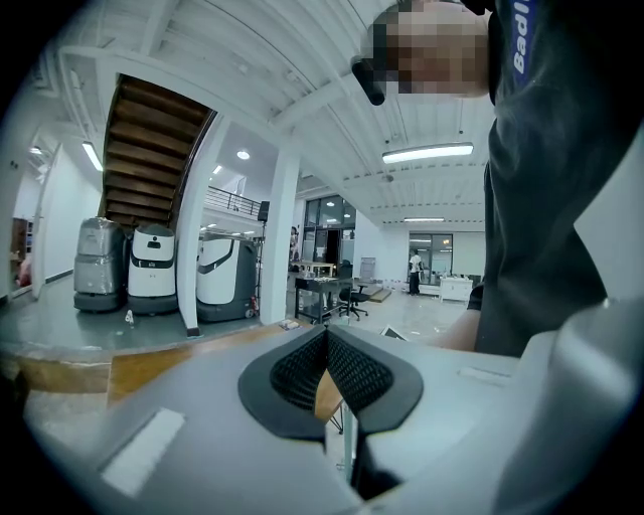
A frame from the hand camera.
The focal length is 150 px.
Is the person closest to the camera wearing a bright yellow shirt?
No, the person closest to the camera is wearing dark clothing.
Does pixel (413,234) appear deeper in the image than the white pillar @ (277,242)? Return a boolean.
true
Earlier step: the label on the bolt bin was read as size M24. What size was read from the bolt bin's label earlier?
The size read from the bolt bin's label was M24.
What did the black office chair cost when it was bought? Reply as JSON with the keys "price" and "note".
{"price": null, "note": "The photo can't show what the chair cost."}
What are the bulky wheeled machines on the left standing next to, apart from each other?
They are standing next to the white pillars, near the wooden staircase.
